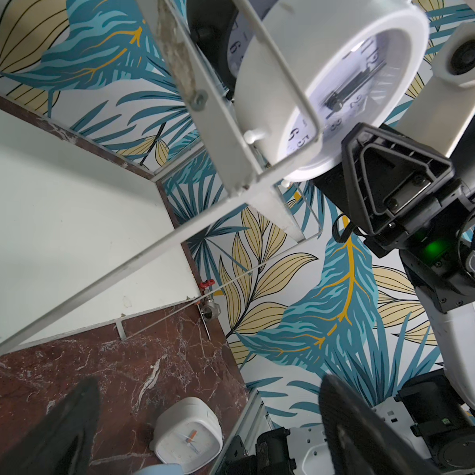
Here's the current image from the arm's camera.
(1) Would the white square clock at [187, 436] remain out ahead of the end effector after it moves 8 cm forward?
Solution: Yes.
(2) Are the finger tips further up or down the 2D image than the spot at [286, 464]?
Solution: The finger tips are further up in the 2D image.
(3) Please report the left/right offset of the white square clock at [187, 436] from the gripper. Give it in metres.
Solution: For the white square clock at [187, 436]: 0.033 m left.
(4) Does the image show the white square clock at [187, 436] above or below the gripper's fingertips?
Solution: The white square clock at [187, 436] appears below the gripper's fingertips in the image.
